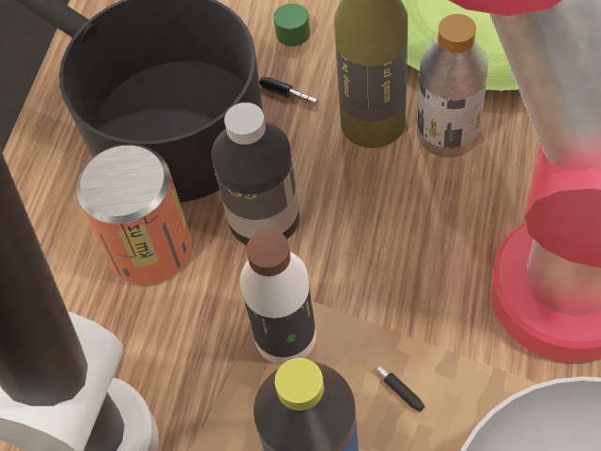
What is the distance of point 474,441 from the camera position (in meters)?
0.684

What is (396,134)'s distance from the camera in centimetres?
90.9

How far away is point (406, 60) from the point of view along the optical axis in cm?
83.9

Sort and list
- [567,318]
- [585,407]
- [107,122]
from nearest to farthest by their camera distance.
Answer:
[585,407] < [567,318] < [107,122]

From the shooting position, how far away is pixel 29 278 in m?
0.505

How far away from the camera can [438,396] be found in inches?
30.80

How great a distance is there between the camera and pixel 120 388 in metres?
0.770

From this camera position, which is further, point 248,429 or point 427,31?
point 427,31

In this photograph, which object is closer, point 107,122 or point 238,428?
point 238,428

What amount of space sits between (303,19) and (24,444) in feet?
1.613

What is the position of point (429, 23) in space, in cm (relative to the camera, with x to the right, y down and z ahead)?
(12.6, -19.8, 97.9)

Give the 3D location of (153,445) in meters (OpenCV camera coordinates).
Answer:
(-0.112, 0.168, 0.761)

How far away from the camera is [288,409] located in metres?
0.635

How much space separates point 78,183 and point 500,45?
16.85 inches

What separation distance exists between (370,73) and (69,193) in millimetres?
297

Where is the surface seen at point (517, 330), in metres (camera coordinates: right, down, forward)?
(0.170, 0.082, 0.785)

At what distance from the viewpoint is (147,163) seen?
2.579ft

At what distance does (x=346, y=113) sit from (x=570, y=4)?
1.276 ft

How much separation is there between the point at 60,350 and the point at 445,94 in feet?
1.305

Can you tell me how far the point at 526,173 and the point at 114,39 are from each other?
395 millimetres

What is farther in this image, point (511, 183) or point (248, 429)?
point (511, 183)

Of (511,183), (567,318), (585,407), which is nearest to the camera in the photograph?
(585,407)

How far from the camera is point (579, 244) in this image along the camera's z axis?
0.658 metres
